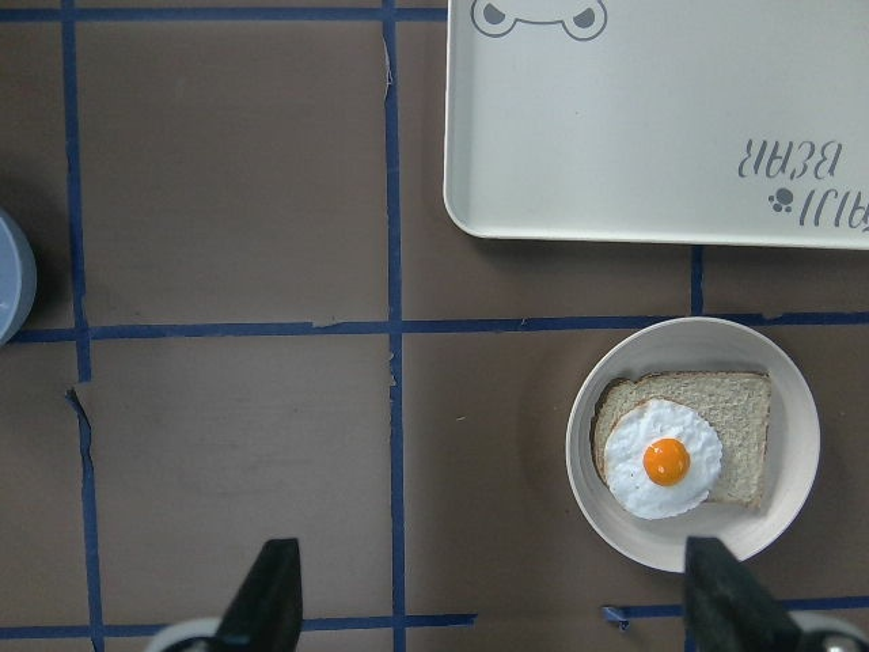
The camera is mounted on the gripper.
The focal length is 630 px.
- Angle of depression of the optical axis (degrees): 86
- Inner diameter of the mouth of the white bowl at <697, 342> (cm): 19
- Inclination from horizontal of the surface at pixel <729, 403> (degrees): 5
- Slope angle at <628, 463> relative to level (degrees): 11
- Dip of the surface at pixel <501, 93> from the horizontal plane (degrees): 0
